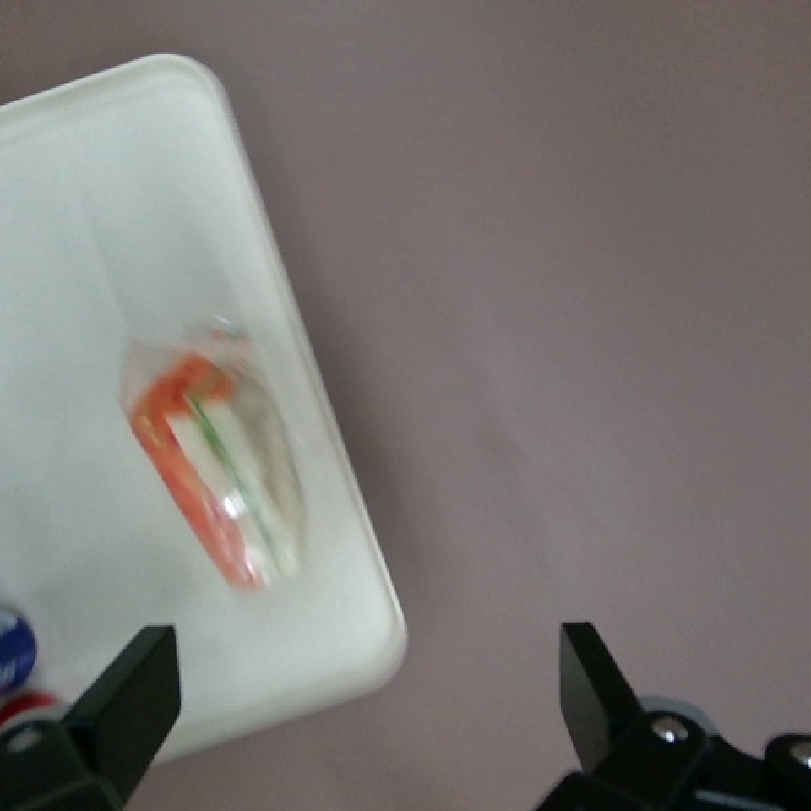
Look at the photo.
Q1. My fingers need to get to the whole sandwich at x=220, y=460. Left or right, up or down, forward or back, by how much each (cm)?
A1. left by 8.2, up by 0.9 and forward by 14.8

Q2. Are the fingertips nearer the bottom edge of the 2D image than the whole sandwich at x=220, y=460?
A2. yes

